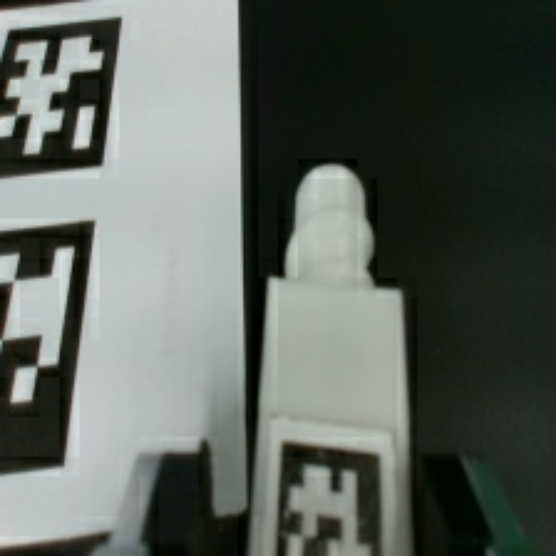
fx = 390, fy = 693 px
Is it the marker board @ x=100, y=224 or the surface at x=376, y=311 that's closer to the camera?
the surface at x=376, y=311
The surface at x=234, y=376 or the surface at x=371, y=73, which one's closer?
the surface at x=234, y=376
how far is the surface at x=234, y=376 from the surface at x=448, y=122 in real life
9.6 centimeters
What's the camera depth reading for the surface at x=132, y=232?
13.4 centimeters
Any idea how far the surface at x=103, y=368 is from the marker board @ x=100, y=224?
3.2 centimeters
